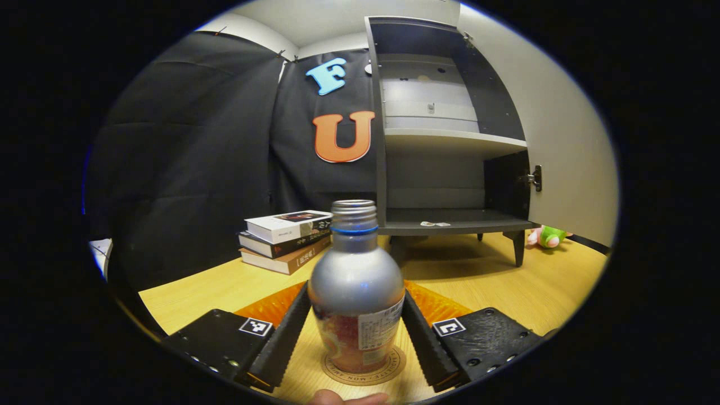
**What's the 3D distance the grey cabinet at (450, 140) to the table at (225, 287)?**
Straight line: 23.1in.

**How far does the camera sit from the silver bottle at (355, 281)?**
The camera is 3.7in from the silver bottle at (355, 281).

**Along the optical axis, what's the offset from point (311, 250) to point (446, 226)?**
That's about -6.2in.

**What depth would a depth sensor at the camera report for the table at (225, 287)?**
Around 10.5in.

